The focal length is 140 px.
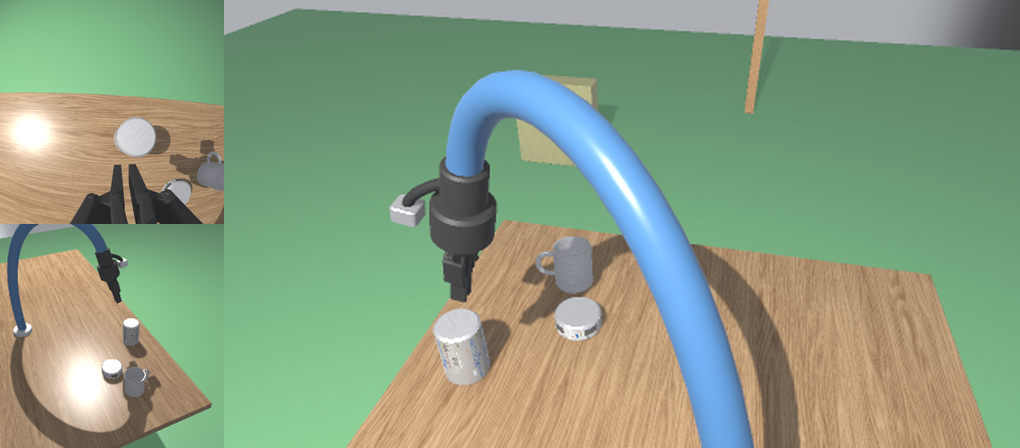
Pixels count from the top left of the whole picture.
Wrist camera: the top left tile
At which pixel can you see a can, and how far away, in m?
(135, 136), 0.241 m

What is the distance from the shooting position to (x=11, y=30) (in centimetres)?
132.1

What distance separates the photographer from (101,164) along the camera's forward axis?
1.087 ft

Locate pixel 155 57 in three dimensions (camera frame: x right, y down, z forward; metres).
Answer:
(0.438, -0.548, 1.279)

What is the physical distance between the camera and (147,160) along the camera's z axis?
33.8 centimetres

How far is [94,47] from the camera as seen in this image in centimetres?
127.1

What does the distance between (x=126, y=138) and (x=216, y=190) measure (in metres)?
0.401

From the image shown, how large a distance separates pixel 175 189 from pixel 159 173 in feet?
0.210

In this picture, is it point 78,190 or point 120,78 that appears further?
point 120,78

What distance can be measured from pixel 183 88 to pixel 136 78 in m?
0.483

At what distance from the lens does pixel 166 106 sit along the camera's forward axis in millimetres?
373

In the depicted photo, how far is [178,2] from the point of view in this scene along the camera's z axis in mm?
1591

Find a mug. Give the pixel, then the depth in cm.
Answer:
[211, 172], 27.5 cm

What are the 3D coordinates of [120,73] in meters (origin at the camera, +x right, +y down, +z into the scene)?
(0.073, -0.346, 1.217)

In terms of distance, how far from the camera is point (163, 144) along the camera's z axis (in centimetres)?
34.9

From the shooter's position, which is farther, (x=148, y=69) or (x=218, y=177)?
(x=148, y=69)

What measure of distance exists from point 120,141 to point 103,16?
165.9cm

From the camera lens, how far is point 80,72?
3.944ft
